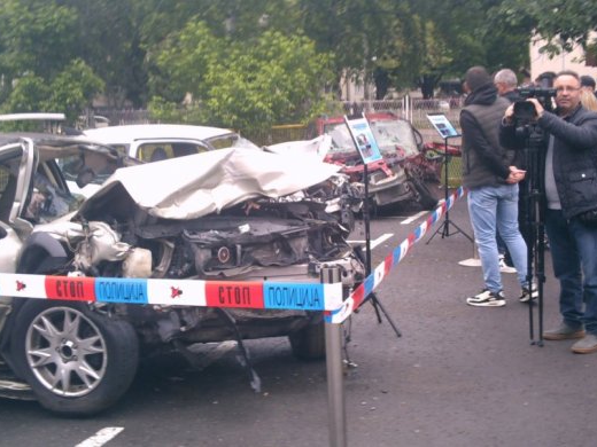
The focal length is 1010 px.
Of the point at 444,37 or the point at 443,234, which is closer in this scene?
the point at 443,234

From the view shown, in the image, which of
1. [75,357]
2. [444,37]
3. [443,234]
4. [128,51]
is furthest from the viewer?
[128,51]

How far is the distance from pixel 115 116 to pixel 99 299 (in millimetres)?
19909

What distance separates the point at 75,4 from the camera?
2446 centimetres

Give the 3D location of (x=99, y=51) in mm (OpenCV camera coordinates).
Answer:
(-5094, -4419, 25701)

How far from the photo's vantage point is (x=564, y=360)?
23.0 feet

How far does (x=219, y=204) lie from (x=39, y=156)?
5.32 ft

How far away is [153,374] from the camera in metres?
6.94

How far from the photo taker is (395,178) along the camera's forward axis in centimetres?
1554

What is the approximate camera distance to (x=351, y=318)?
8.33 meters

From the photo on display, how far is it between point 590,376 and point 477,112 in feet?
8.68

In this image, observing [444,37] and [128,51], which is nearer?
[444,37]

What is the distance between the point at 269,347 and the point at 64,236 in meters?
2.05

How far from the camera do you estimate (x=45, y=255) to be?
621 cm

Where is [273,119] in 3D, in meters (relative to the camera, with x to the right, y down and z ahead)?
(-0.47, -1.99, 19.32)

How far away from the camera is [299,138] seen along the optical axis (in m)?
19.7

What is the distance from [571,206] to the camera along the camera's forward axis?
22.8 ft

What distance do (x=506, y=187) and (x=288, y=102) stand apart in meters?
11.2

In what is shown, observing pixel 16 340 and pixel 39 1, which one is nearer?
pixel 16 340

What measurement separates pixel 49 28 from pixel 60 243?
18.1 metres

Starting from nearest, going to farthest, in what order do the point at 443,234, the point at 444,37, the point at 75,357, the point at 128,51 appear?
the point at 75,357 → the point at 443,234 → the point at 444,37 → the point at 128,51

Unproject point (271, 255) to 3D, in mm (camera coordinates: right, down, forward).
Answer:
(-170, 199, 6338)

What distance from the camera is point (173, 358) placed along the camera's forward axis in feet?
24.0
